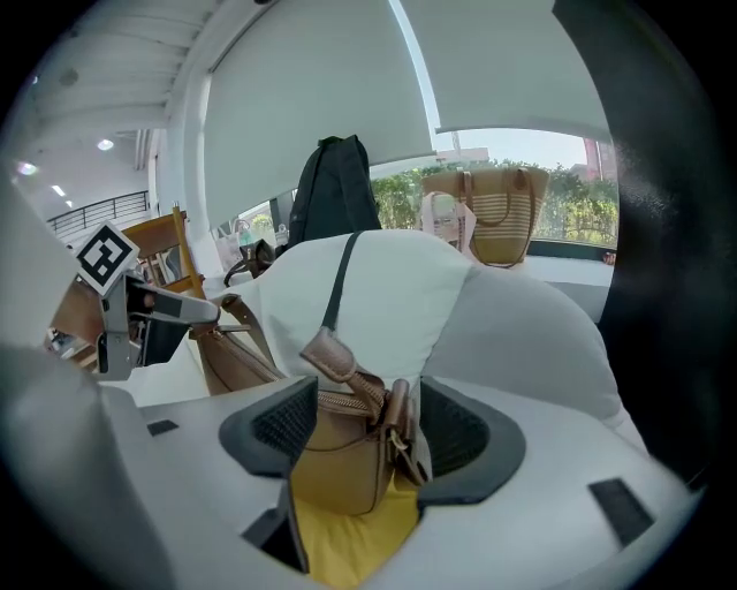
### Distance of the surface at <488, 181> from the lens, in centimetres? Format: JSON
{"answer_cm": 34.2}

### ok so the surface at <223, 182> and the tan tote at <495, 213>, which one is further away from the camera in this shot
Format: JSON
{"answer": "surface at <223, 182>"}

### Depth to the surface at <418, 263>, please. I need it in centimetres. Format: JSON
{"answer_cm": 26.4}

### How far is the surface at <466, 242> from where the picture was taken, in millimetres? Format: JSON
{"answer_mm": 357}

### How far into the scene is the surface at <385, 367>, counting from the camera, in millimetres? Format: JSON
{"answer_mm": 258}

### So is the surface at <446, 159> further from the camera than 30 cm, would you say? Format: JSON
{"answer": true}

